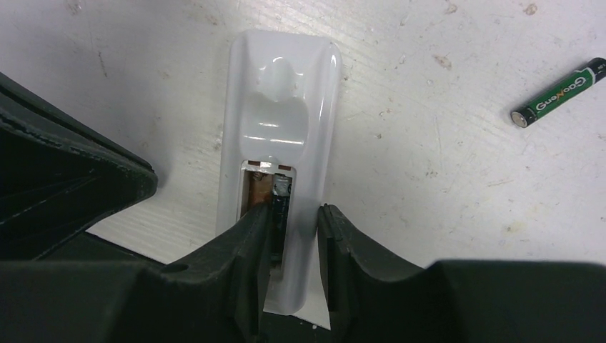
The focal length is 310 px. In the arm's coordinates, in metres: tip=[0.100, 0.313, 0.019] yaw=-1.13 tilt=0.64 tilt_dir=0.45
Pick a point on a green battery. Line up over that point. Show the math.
Green battery: at (586, 76)
Spot straight below the gripper: (294, 209)
Offset right in the picture ≈ 0.132 m
Offset up in the picture ≈ 0.062 m
Picture right, in the arm's axes = (cos(yaw), sin(yaw)) = (cos(-1.13), sin(-1.13)) = (0.427, -0.904)
Picture up, in the arm's axes = (-sin(yaw), cos(yaw)) = (0.904, 0.427)
Move = offset right · picture right + offset up · picture up = 0.132 · (0.427, -0.904) + 0.062 · (0.904, 0.427) = (0.112, -0.093) m
New position = tip + move = (0.100, 0.313) + (0.112, -0.093) = (0.212, 0.220) m
Length of the move = √(0.112² + (-0.093)²) = 0.146 m
Already lined up (within 0.02 m)? 0.146 ≥ 0.02, so no
